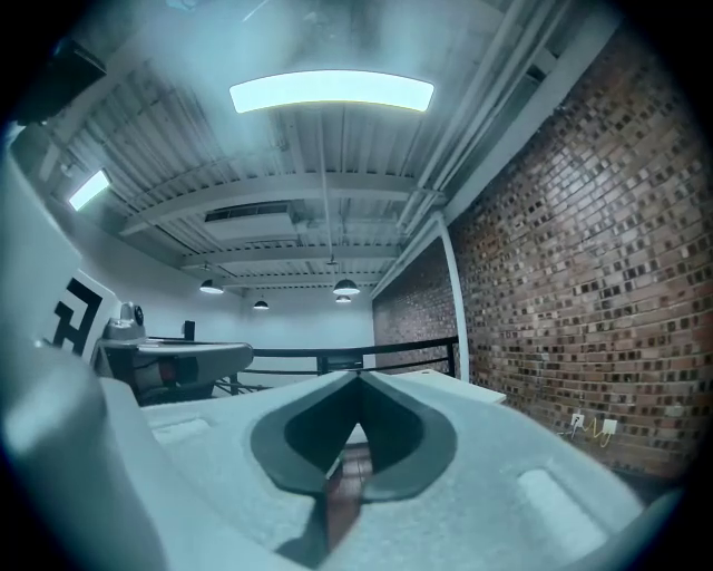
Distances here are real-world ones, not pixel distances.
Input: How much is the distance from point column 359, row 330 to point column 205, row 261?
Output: 471.3 cm
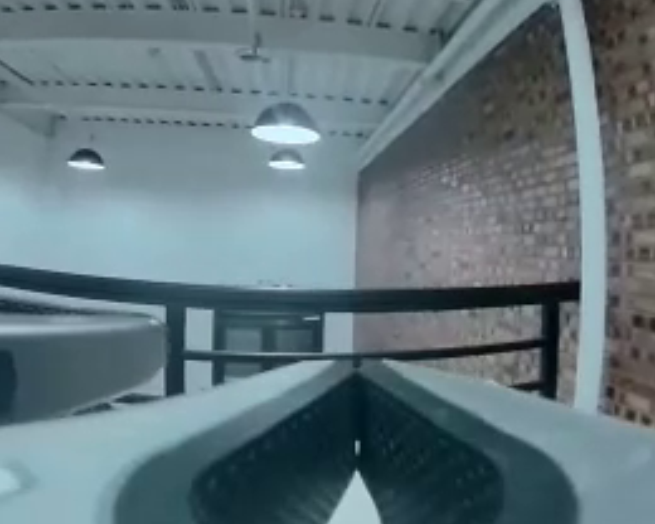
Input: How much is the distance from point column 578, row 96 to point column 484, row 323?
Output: 150.5 cm
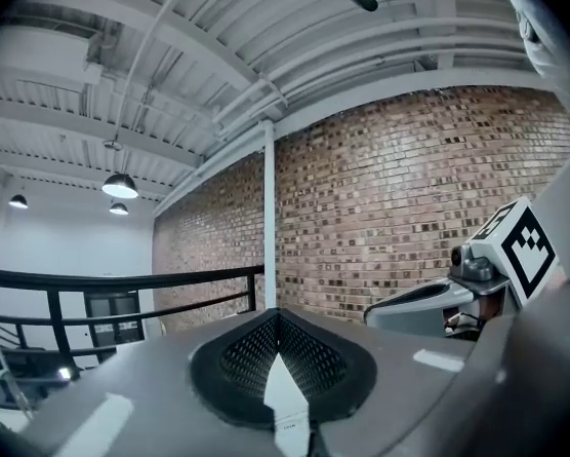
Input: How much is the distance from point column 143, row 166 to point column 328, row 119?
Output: 368.0 cm
